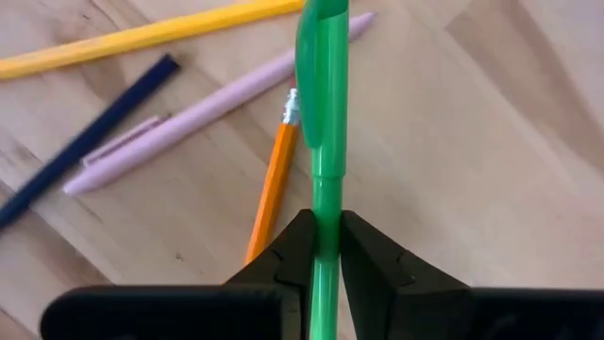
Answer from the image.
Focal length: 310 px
To grab the pink pen at (208, 109), should the operator jog the gripper to the left or right, as seen in the camera image?
left
If the rule is 'grab the pink pen at (208, 109) unless it is closer to the camera than the green pen at (321, 112)', should the pink pen at (208, 109) be grabbed?
yes
Which side of the dark pencil at (90, 143) would you tap to send it away from the middle of the picture, left or right?
right
Does a push to the right in the image carry the green pen at (321, 112) away from or toward the pink pen at (208, 109)?
away from
After a 90-degree counterclockwise rotation of the image, is the dark pencil at (90, 143) positioned above or below the green pen at (321, 112)?
below
Wedging a spacer between the orange pencil at (274, 184) and the yellow pencil at (142, 36), should it be placed just right or left of the orange pencil at (274, 184) in the image?
left
